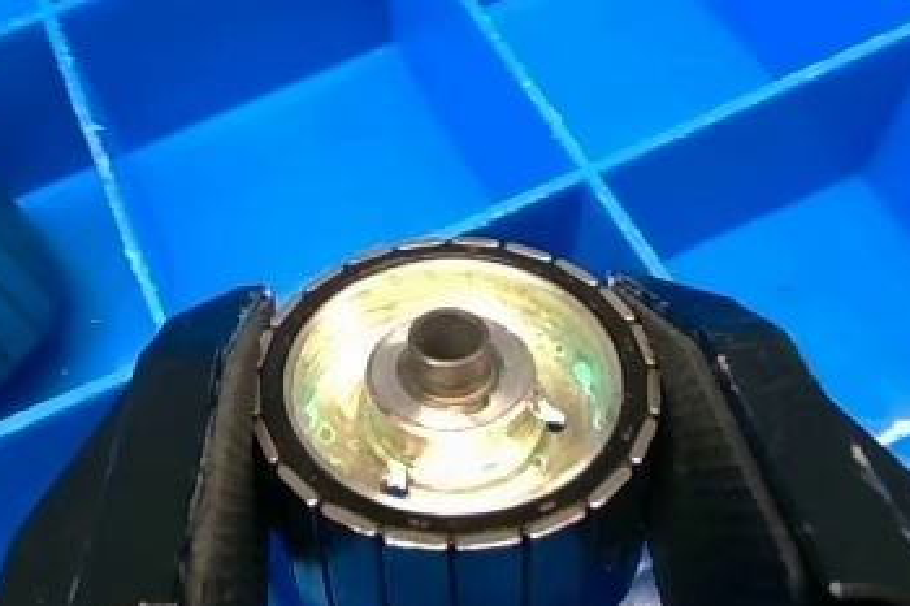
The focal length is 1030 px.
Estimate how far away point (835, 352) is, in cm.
13.4
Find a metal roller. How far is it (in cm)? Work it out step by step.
Pixel: (458, 420)
Edges: (262, 446), (648, 466)
Size in the image = sqrt((648 - 262)^2 + (466 - 446)^2) = 387 px
Real size: about 3.4 cm
Distance from the camera = focal length * real size / size in the image = 1030 * 3.4 / 387 = 9.0 cm
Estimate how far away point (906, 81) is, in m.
0.13
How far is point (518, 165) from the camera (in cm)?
13.3
